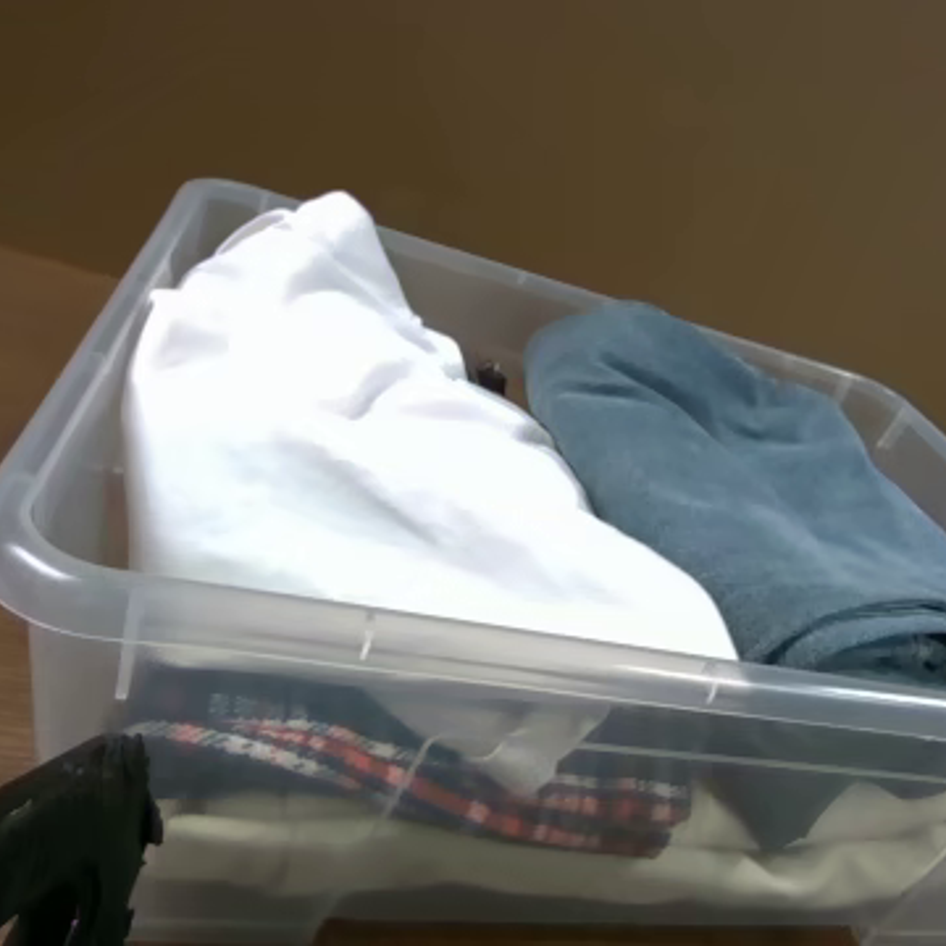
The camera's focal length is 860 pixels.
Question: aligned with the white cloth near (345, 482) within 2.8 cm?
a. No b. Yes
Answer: a.

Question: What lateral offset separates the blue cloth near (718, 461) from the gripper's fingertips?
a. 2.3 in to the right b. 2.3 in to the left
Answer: a.

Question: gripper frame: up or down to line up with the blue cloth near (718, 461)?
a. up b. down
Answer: b.

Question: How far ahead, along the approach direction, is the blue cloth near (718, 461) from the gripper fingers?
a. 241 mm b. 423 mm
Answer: a.

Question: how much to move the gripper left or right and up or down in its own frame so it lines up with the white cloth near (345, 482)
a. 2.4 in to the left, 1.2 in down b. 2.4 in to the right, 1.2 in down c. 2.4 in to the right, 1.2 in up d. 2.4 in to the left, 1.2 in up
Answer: a.

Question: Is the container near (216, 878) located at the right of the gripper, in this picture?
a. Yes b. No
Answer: b.

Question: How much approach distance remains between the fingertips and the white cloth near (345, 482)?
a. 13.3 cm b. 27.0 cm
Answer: a.

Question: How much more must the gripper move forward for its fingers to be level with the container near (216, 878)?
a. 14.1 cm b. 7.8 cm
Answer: b.

